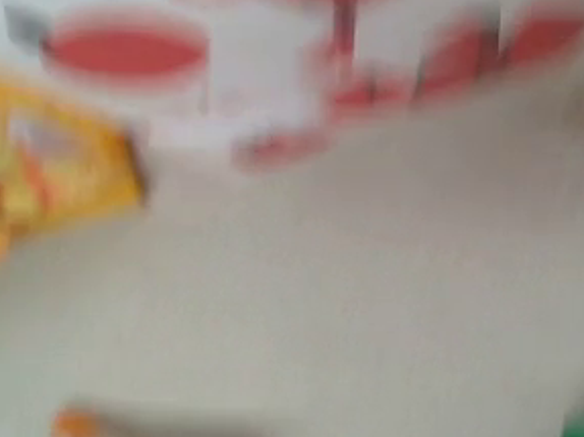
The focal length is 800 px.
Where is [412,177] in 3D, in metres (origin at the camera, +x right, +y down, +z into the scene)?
(0.038, -0.013, 0.251)

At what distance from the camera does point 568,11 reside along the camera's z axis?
18.8cm

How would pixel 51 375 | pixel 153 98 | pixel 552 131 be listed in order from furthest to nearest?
pixel 51 375
pixel 552 131
pixel 153 98

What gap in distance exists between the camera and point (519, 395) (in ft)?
0.73

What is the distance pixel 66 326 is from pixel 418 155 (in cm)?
14.0

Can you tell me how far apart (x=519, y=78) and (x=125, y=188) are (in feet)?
0.46

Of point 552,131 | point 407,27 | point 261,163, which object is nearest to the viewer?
point 407,27

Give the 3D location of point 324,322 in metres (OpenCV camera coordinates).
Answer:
(0.011, 0.032, 0.253)

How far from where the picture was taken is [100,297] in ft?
0.96

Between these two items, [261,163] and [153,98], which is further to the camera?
[261,163]

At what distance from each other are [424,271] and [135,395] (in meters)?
0.11

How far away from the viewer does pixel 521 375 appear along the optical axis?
225mm

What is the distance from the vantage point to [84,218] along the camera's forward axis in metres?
0.30

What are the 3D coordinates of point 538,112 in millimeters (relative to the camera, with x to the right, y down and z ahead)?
(75, -32, 237)

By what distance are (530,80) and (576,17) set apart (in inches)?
1.94

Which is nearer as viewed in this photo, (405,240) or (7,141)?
(405,240)

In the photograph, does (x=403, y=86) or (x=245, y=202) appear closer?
(x=403, y=86)

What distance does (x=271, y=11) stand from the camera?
16.2 cm

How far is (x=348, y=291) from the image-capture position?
25.2 cm

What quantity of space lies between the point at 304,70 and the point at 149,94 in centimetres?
3.9

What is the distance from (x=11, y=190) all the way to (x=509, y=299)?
171 mm

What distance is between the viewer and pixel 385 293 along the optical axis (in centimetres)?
24.7

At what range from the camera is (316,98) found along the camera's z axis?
215mm
